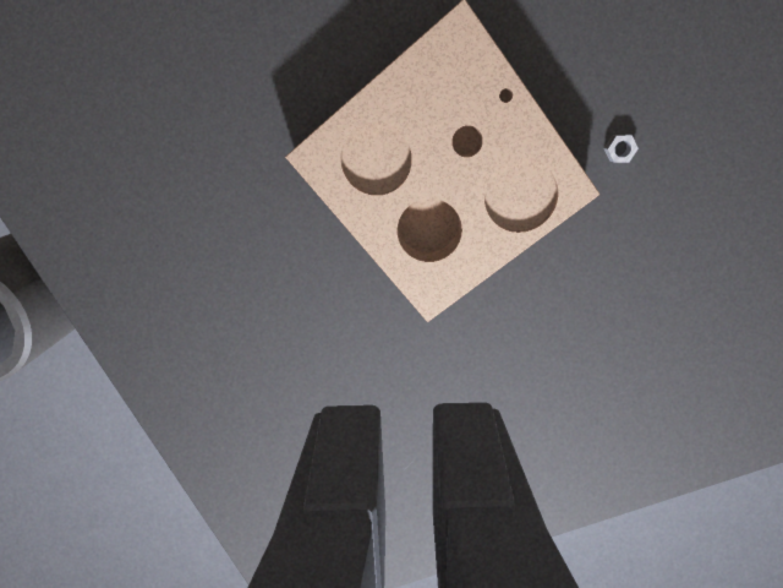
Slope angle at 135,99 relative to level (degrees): 0
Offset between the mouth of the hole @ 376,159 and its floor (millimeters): 6
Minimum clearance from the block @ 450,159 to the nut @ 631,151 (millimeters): 21
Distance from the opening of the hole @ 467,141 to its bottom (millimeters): 15
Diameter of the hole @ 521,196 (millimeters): 44
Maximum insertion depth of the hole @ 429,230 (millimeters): 23
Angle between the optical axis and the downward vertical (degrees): 20
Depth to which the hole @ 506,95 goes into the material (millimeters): 9
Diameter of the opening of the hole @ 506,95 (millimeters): 8
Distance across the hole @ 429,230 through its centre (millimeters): 40
